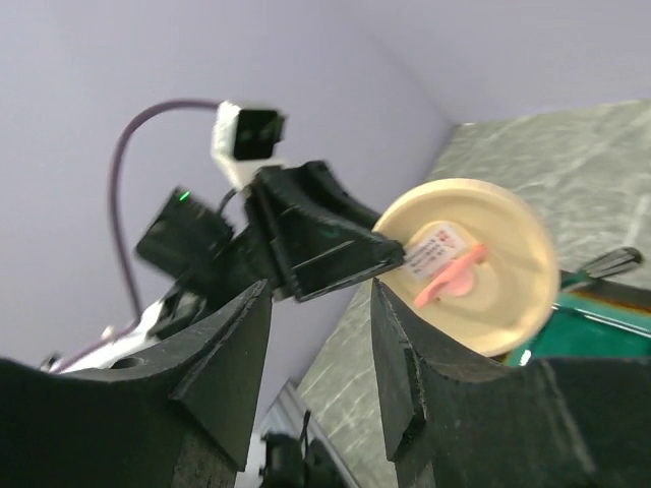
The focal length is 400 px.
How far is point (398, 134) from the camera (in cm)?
90.7
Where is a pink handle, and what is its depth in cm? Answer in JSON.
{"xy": [478, 253], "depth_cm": 23.5}
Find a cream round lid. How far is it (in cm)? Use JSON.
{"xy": [478, 275], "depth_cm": 24.0}
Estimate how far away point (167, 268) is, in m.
0.346
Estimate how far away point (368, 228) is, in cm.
27.9
